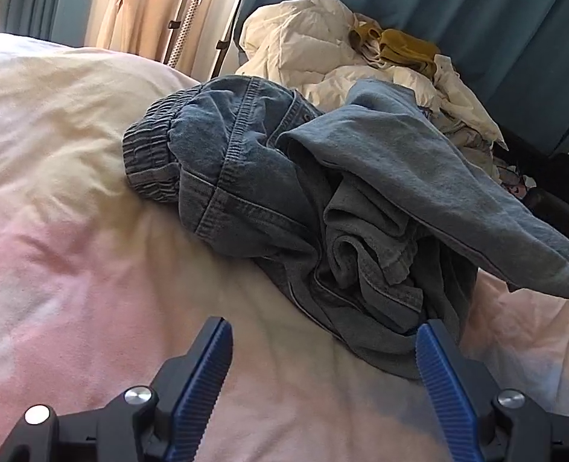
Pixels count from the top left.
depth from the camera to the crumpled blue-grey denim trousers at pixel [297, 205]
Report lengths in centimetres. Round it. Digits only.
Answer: 29
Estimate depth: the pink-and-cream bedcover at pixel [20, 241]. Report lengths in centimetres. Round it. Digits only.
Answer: 20
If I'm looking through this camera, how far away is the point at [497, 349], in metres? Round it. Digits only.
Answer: 0.35
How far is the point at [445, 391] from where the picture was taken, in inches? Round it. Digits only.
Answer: 3
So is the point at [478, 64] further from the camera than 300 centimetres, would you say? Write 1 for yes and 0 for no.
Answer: 0
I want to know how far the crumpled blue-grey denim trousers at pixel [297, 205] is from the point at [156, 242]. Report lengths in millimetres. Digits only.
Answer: 113
